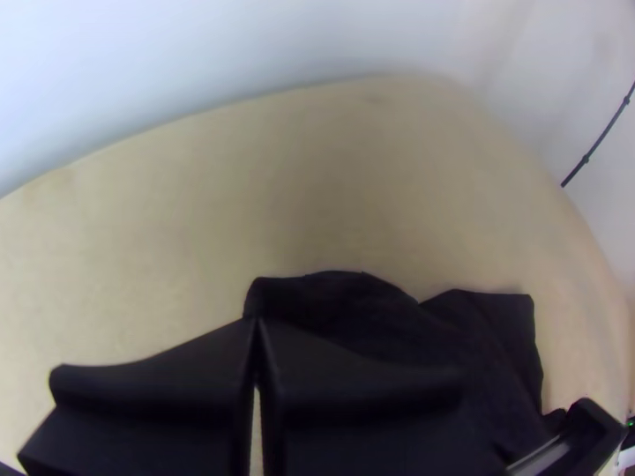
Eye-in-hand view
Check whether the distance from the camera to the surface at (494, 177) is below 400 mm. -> Yep.
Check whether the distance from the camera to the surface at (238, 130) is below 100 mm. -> Nope.
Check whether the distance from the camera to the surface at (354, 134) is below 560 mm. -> Yep.
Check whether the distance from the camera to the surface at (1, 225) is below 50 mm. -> Nope.
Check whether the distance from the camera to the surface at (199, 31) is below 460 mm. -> Yep.
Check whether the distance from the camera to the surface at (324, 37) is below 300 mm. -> Nope.
